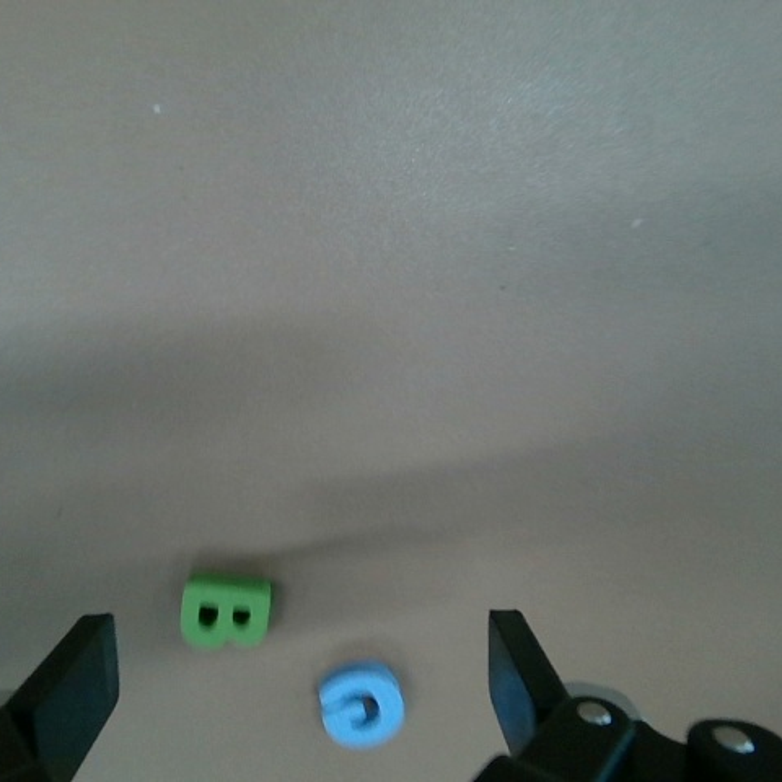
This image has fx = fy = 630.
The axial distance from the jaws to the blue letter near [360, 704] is 2.6 in.
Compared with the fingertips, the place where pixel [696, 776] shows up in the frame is lower.
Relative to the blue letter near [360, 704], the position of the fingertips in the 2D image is higher.
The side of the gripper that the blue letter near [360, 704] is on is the right.
